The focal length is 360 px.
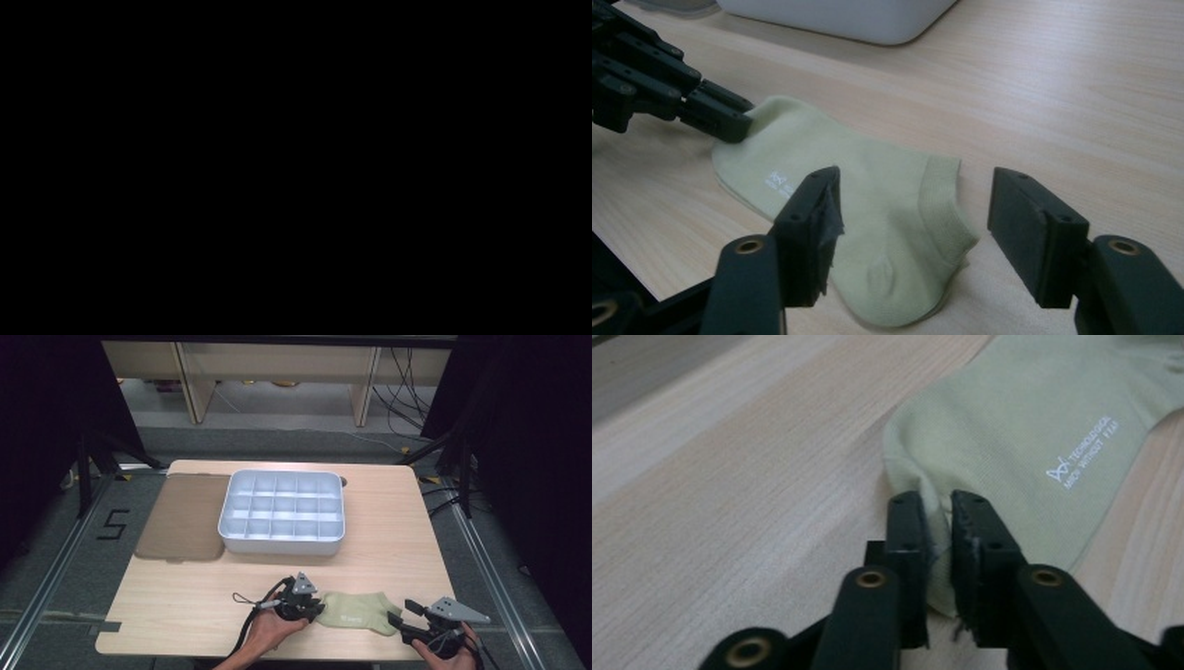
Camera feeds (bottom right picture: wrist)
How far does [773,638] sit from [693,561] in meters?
0.06

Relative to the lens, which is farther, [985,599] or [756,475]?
[756,475]

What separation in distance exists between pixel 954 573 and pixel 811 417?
0.08 meters

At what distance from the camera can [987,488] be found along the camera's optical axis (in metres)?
0.11

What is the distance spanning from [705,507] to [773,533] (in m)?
0.02

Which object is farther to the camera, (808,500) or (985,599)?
(808,500)

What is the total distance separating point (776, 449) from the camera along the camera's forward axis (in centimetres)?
12.5

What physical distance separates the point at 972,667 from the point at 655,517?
0.10m

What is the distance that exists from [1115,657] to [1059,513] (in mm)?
68

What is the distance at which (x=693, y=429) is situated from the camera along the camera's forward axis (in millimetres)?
124

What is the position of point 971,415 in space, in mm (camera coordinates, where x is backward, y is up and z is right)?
(-125, 31, 29)

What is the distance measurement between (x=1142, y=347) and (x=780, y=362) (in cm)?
16.6

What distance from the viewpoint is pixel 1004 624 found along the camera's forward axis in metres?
0.07

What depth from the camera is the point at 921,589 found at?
75mm

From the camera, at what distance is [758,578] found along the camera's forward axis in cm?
10.5

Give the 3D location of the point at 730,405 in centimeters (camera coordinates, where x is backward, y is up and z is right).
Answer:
(-13.0, 3.5, -5.6)

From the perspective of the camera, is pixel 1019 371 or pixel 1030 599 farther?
pixel 1019 371

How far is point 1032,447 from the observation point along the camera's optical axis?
0.12 m

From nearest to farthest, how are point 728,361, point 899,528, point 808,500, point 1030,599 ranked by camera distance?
1. point 1030,599
2. point 899,528
3. point 808,500
4. point 728,361

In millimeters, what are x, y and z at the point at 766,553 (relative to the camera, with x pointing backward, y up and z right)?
(-108, -15, -35)

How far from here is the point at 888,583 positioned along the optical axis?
0.222 feet

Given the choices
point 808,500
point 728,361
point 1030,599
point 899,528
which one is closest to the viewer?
point 1030,599

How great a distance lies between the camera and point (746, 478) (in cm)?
11.8
